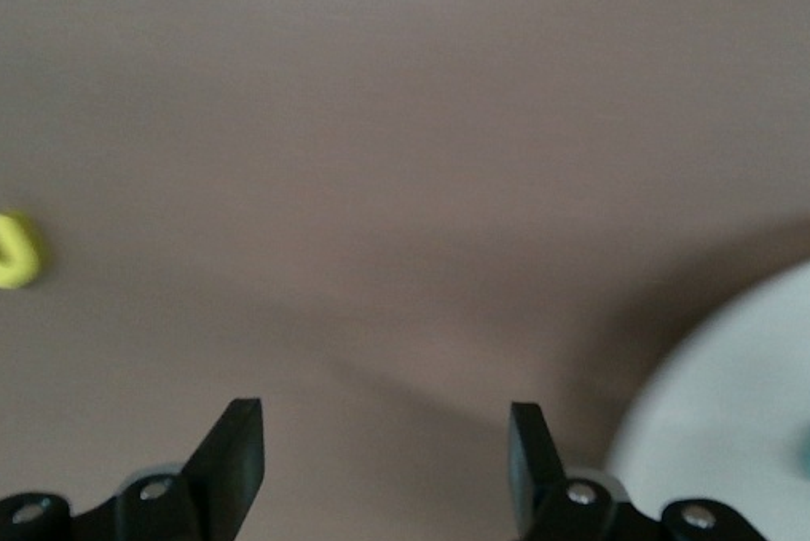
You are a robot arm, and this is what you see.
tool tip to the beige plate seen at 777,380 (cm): 13.3
